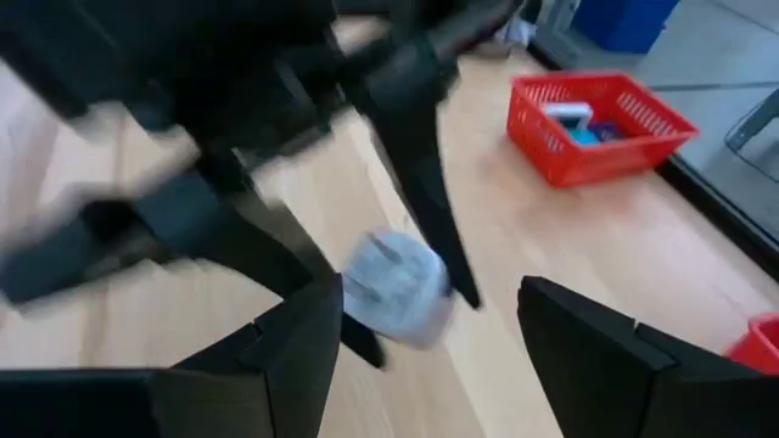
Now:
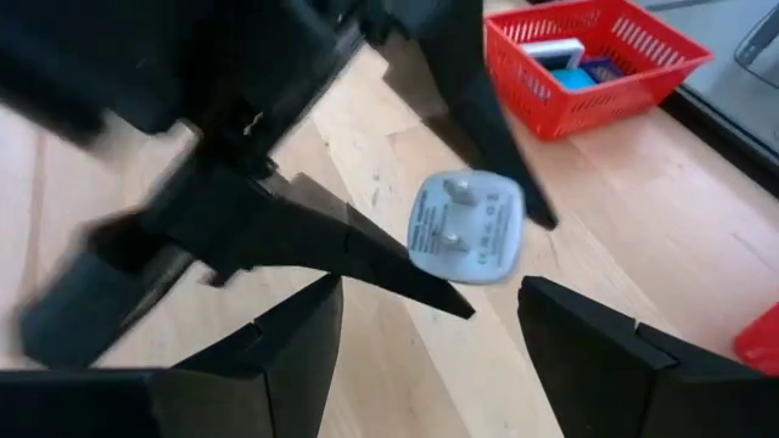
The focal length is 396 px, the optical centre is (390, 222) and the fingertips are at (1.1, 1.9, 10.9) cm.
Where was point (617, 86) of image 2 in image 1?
[620, 147]
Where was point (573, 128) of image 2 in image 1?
[580, 179]
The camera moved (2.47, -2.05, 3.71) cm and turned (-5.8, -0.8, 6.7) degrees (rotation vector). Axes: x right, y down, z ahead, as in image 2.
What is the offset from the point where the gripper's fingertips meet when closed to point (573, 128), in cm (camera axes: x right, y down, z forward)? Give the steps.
Same point in image 1: (580, 179)
Lens distortion: small
With the camera's turn undone = (580, 179) rotated by (5.8, 0.8, -6.7) degrees = (582, 115)
Shift in y = 115 - 128 = -13 px
Pixels from centre = 115 - 222 = -107 px
Depth = (focal length · move down - pixels from centre · move ahead) / shift = (396 · (-2.05) - (-107) · 3.71) / (-13) = (-811.8 - (-396.97)) / (-13) = -414.83 / (-13) = 31.9 cm
Right of the camera ≈ 14.9 cm
Down from the camera ≈ -7.7 cm
From the fingertips = (right, down, depth) - fingertips = (14.9, -7.7, 31.9) - (1.1, 1.9, 10.9) = (13.8, -9.6, 21.0) cm
If I closed now, would that point be between the fingertips? no
